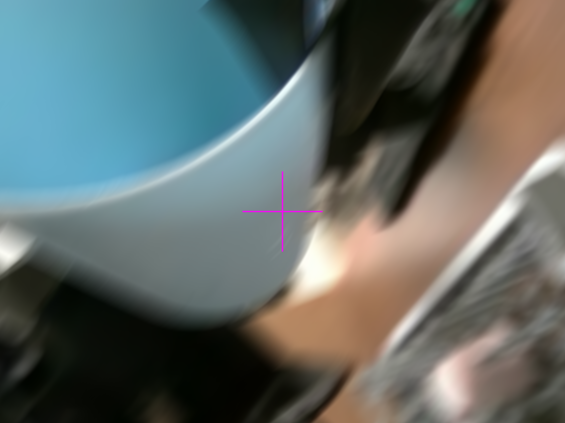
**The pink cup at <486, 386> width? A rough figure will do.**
~7cm

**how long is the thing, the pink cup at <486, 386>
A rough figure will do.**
~11cm

